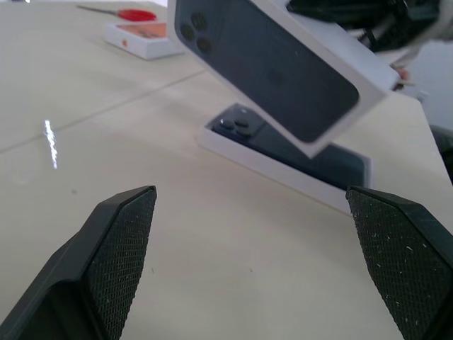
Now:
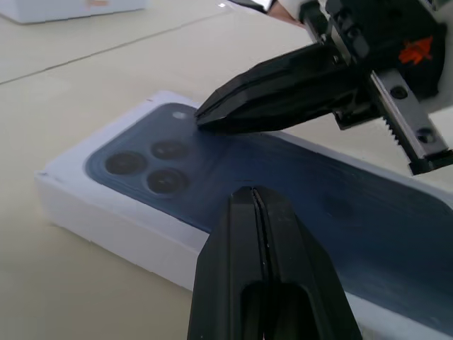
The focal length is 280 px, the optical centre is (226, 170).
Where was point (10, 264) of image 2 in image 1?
[186, 163]
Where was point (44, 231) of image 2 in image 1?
[195, 154]
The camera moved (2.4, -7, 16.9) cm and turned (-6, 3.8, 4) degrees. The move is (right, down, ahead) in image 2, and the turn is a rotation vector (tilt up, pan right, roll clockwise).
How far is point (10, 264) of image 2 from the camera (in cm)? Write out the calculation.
In image 1: (186, 163)
Lens distortion: small
Without the rotation = (186, 163) rotated by (6, -3.8, -4) degrees = (165, 137)
Parallax in x = 165 − 10 = 155 px
Pixels from centre = 165 − 226 = -61 px
Depth = (focal length × move right − pixels from centre × move ahead) ÷ parallax = (280 × 2.4 − (-61) × 16.9) ÷ 155 = (672 − (-1030.9)) ÷ 155 = 1702.9 ÷ 155 = 11.0 cm
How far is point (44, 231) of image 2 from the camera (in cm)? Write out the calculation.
In image 1: (195, 154)
Lens distortion: small
Without the rotation = (195, 154) rotated by (6, -3.8, -4) degrees = (173, 127)
Parallax in x = 173 − 44 = 129 px
Pixels from centre = 173 − 226 = -53 px
Depth = (focal length × move right − pixels from centre × move ahead) ÷ parallax = (280 × 2.4 − (-53) × 16.9) ÷ 129 = (672 − (-895.7)) ÷ 129 = 1567.7 ÷ 129 = 12.2 cm
